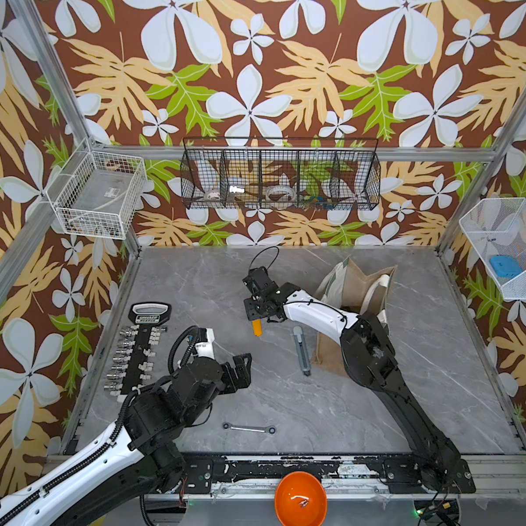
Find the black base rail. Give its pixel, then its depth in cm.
(229, 473), 76.1 cm
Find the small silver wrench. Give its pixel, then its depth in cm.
(269, 429), 82.1 cm
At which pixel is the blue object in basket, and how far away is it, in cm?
(504, 266), 82.4 cm
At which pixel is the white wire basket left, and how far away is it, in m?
(96, 193), 0.861 m
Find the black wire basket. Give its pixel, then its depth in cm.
(305, 174), 98.2 cm
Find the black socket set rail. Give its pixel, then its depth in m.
(131, 359), 0.930 m
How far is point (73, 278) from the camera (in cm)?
88.3
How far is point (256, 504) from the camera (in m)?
0.737
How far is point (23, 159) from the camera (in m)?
0.704
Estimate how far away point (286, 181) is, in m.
1.017
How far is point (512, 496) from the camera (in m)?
0.735
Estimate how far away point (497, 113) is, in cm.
88.0
